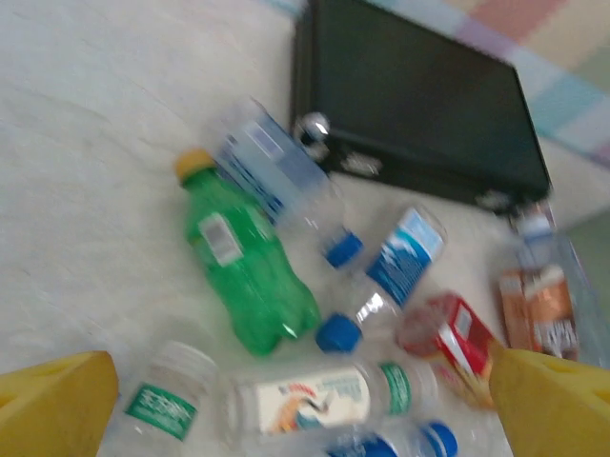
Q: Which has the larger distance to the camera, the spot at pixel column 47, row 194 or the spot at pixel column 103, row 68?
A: the spot at pixel column 103, row 68
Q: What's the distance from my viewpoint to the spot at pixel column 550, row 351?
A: 341 mm
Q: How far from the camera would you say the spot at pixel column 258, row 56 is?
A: 406 mm
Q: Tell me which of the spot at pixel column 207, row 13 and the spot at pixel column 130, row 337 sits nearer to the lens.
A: the spot at pixel column 130, row 337
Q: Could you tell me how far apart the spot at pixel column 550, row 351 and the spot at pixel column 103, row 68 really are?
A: 479 mm
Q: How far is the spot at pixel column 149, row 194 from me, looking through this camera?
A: 300 mm
